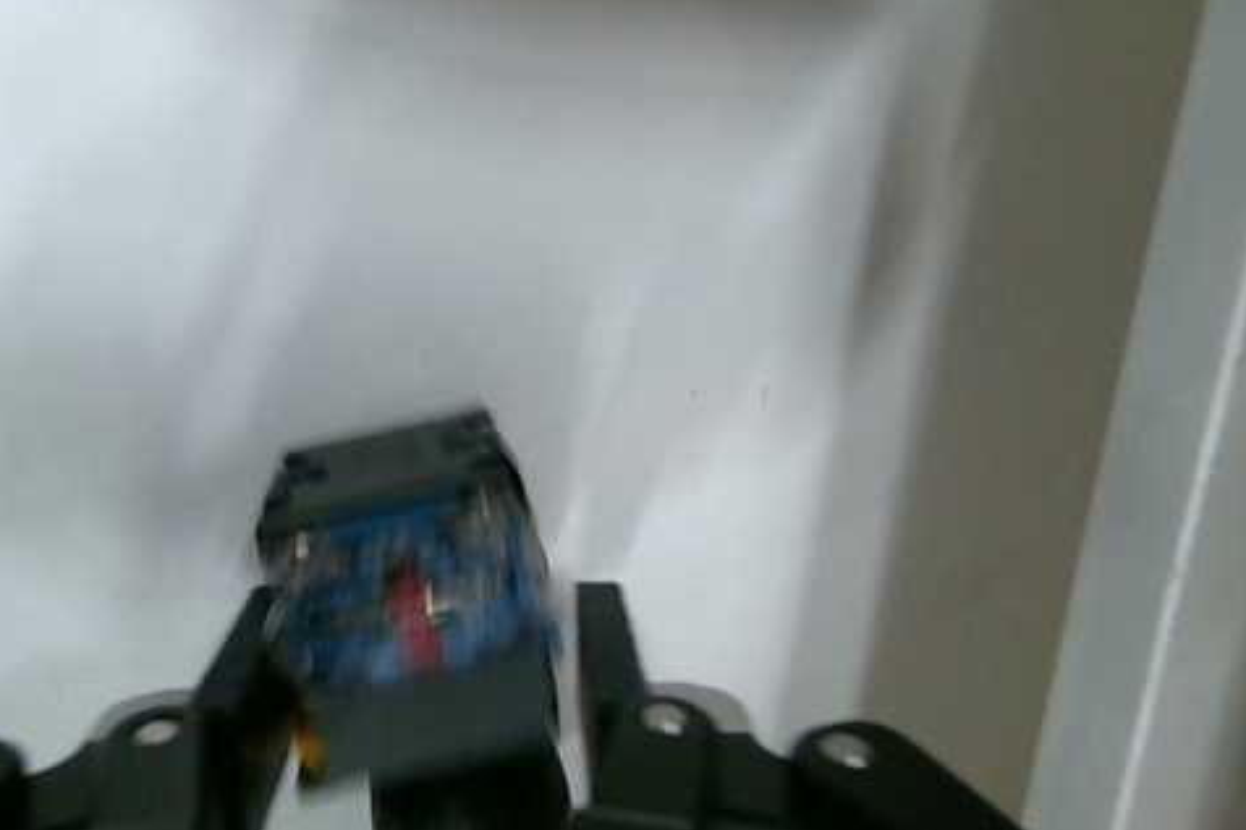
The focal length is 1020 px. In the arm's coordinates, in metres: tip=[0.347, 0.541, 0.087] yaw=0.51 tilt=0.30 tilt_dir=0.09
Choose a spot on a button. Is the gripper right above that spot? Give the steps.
Button: at (414, 595)
Spot straight below the gripper: (437, 637)
Error right in the picture ≈ -0.004 m
Error up in the picture ≈ 0.010 m
Picture right, in the arm's axes = (cos(yaw), sin(yaw)) = (cos(0.51), sin(0.51)) = (0.873, 0.488)
Picture up, in the arm's axes = (-sin(yaw), cos(yaw)) = (-0.488, 0.873)
Move = error right * picture right + error up * picture up = -0.004 * (0.873, 0.488) + 0.010 * (-0.488, 0.873) = (-0.008, 0.007) m
Target = tip + move = (0.347, 0.541) + (-0.008, 0.007) = (0.339, 0.548) m
Length of the move = sqrt((-0.008)^2 + 0.007^2) = 0.011 m
Lined up (within 0.02 m)? 0.011 < 0.02, so yes
